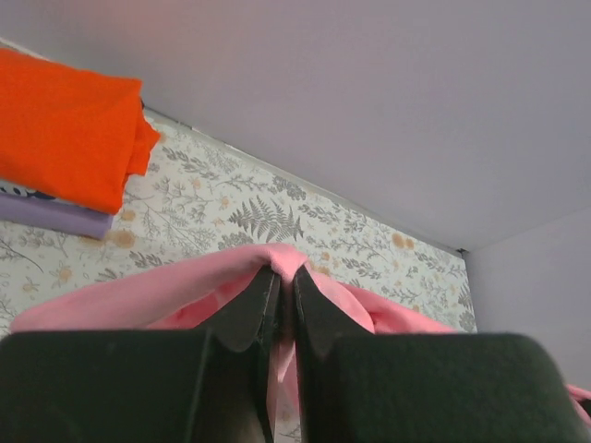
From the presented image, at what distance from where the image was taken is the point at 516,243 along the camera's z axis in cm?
90.4

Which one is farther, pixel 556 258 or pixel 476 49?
pixel 556 258

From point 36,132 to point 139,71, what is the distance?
9.06 inches

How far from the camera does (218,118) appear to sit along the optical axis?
0.662 m

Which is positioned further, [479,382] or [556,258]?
[556,258]

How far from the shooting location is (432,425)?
0.096 ft

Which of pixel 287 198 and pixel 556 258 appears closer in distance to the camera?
pixel 287 198

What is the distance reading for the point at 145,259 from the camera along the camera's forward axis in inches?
20.67

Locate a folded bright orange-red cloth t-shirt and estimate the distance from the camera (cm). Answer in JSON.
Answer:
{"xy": [64, 138], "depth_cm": 43.6}

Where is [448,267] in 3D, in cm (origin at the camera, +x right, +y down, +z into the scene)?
(40.8, 10.8, 92.0)

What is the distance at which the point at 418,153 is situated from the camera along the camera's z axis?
699 millimetres

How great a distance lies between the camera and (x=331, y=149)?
2.314 ft

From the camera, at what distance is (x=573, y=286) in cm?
76.4

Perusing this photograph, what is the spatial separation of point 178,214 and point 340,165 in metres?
0.341

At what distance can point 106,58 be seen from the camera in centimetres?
57.4

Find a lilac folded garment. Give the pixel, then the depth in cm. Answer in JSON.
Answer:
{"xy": [47, 218], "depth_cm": 46.0}

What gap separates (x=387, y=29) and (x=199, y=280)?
0.500m

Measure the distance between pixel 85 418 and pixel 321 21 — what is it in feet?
1.846

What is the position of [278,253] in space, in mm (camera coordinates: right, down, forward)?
(-4, 10, 134)
